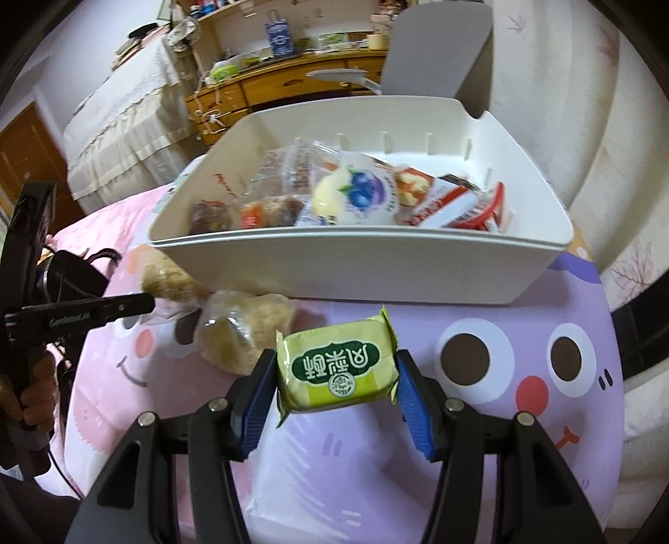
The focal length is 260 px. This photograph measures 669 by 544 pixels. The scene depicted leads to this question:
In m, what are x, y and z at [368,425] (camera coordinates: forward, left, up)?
(0.153, -0.022, -0.092)

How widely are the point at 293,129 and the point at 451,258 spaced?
0.939 feet

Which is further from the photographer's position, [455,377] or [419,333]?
[419,333]

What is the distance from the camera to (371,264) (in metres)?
0.150

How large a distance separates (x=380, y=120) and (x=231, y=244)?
0.255 metres

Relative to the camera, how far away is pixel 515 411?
135 millimetres

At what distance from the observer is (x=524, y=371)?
0.148m

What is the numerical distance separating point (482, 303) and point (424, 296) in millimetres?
54

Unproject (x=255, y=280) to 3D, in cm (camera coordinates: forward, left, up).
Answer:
(18.8, 6.1, 0.6)

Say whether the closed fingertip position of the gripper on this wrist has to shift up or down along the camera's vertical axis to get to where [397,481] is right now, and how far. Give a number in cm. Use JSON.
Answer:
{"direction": "down", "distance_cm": 8.9}

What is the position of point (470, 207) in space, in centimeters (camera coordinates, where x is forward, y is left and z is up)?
(17.1, -10.4, 6.2)

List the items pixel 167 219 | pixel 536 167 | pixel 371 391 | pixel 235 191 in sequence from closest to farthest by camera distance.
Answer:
pixel 371 391, pixel 536 167, pixel 167 219, pixel 235 191

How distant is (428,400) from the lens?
0.251 feet

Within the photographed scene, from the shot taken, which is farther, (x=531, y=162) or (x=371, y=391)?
(x=531, y=162)

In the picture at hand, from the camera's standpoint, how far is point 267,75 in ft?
2.682

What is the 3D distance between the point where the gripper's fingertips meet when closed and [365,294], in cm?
7.0

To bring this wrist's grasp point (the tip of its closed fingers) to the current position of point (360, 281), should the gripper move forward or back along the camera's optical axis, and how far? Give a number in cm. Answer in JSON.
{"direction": "forward", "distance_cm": 4.2}

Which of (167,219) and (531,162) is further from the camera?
(167,219)

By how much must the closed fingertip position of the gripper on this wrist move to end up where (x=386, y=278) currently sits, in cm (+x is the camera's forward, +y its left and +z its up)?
(3.3, -3.2, 4.3)

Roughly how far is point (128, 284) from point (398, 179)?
36.1 cm

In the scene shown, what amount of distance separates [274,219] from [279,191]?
3.7 cm

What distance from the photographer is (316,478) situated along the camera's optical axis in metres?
0.137

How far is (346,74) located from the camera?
69.6cm

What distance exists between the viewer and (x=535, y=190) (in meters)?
0.142

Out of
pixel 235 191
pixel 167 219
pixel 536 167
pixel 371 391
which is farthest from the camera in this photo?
pixel 235 191

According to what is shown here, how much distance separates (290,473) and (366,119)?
1.225ft

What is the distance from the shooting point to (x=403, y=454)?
0.138 metres
